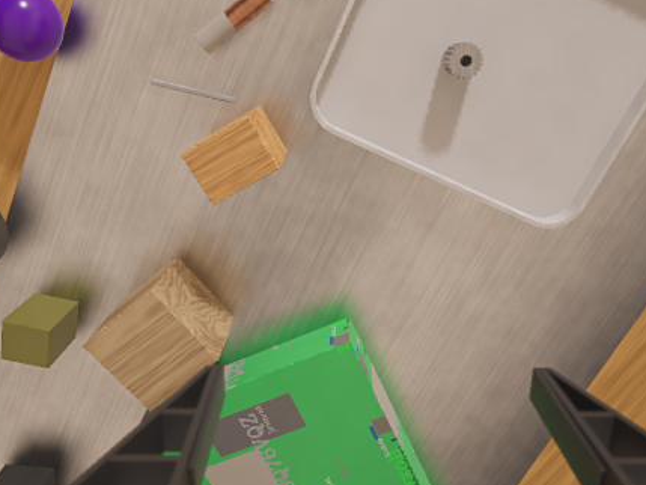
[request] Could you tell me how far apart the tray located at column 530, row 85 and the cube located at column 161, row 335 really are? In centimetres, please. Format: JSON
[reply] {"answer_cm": 27.5}
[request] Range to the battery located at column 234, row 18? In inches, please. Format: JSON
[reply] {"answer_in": 13.8}
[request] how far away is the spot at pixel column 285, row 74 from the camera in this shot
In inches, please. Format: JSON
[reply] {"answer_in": 14.7}
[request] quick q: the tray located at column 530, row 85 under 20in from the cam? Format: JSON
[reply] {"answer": true}
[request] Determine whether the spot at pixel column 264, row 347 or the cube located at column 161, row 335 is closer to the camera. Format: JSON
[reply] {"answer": "cube located at column 161, row 335"}
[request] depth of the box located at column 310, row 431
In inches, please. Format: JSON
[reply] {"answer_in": 16.4}
